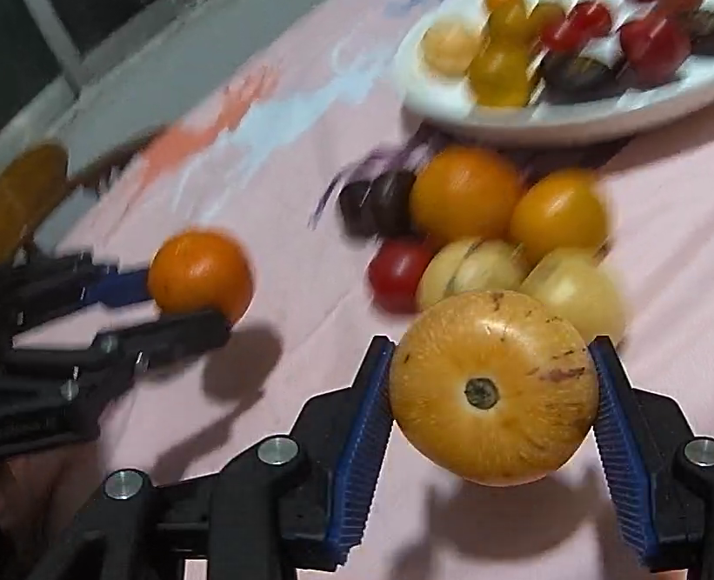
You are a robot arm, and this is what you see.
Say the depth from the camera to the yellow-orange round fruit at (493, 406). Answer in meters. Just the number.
0.100
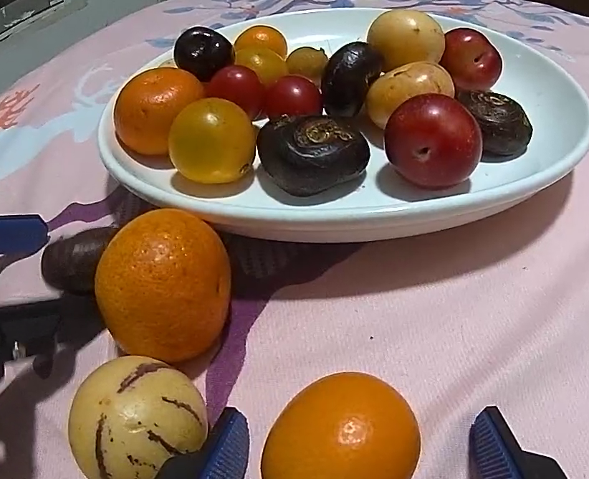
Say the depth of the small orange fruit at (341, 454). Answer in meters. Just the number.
0.086
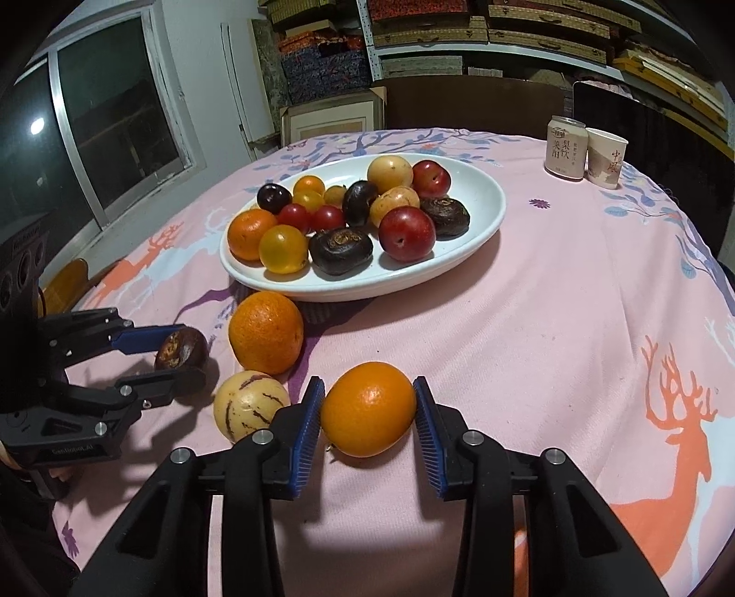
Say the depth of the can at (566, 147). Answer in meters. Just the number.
0.270
